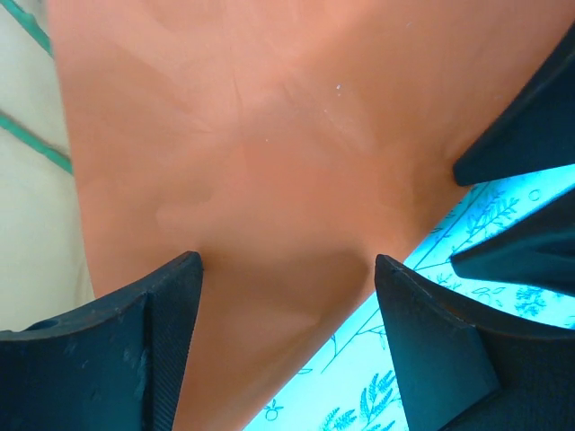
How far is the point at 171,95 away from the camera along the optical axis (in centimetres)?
16.3

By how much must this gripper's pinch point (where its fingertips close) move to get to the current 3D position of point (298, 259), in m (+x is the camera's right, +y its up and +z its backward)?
(0.006, -0.002, -0.018)

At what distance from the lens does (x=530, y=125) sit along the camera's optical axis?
14.5 centimetres

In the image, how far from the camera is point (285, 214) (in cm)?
16.7

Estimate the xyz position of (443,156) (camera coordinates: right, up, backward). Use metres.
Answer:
(0.082, 0.031, -0.179)

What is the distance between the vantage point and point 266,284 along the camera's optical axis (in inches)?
6.58

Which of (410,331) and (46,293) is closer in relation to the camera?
(410,331)

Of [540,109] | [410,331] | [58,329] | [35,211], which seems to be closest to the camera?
[58,329]

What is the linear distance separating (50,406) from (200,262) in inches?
3.52

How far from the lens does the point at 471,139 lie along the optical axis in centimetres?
18.1

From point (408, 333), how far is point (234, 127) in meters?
0.114

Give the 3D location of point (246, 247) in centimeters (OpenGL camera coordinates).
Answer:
(-1.8, -1.5, -16.5)

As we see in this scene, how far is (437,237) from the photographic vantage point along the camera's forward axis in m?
0.180

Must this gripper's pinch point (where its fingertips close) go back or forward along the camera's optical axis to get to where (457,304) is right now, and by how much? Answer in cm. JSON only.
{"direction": "back", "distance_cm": 6.2}

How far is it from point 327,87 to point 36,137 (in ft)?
0.456

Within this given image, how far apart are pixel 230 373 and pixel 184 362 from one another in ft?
0.158

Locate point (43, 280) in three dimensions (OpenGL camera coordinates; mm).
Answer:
(-111, -30, -160)

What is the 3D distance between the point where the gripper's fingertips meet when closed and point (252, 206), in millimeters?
33

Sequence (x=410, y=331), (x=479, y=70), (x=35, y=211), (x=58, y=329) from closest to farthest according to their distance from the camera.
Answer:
(x=58, y=329) → (x=410, y=331) → (x=35, y=211) → (x=479, y=70)

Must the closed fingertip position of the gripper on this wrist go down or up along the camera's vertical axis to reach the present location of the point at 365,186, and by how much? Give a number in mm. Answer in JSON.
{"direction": "up", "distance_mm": 33}

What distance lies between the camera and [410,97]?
178mm

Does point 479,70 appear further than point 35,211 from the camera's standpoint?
Yes

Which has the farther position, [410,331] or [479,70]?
[479,70]

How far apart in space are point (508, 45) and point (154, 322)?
21.5cm

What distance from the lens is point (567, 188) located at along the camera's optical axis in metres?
0.188

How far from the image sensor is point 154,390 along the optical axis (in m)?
0.098

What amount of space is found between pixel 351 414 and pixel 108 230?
0.148 m
